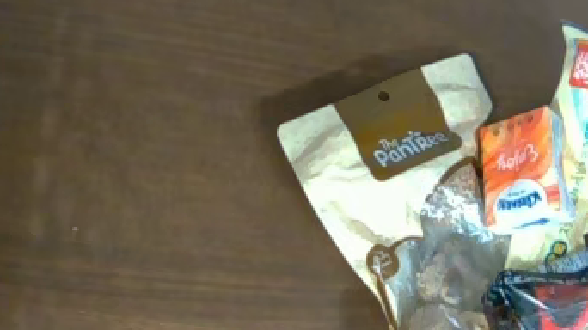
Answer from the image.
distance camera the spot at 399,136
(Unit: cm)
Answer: Its depth is about 37.6 centimetres.
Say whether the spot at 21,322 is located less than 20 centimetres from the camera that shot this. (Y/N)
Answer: N
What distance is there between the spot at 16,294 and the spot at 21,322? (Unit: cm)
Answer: Just about 1.9 centimetres.
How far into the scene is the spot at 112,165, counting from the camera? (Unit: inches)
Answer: Approximately 15.6 inches.
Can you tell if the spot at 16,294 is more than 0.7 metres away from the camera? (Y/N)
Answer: N
